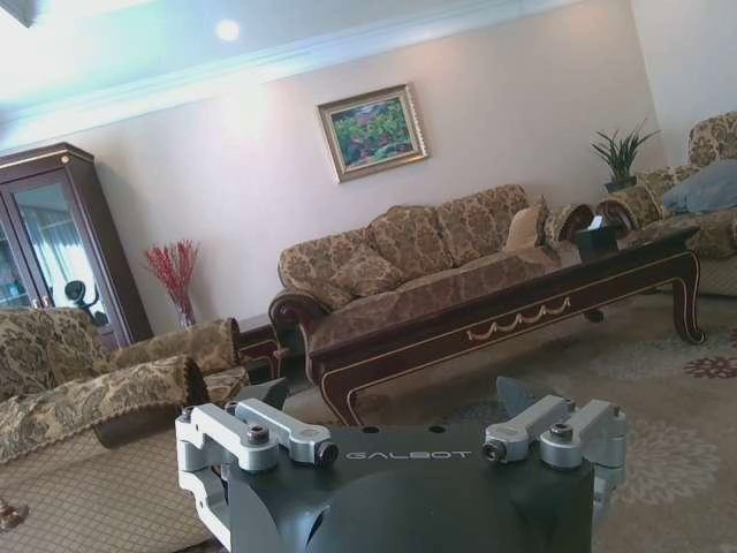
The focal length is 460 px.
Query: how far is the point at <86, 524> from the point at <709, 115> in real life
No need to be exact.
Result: 461 cm
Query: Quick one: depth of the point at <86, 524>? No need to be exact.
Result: 142 cm
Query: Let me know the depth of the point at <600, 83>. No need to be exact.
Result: 398 cm
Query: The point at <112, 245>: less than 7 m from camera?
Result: Yes
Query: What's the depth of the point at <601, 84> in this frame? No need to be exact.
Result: 398 cm
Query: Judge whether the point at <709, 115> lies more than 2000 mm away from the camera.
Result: Yes
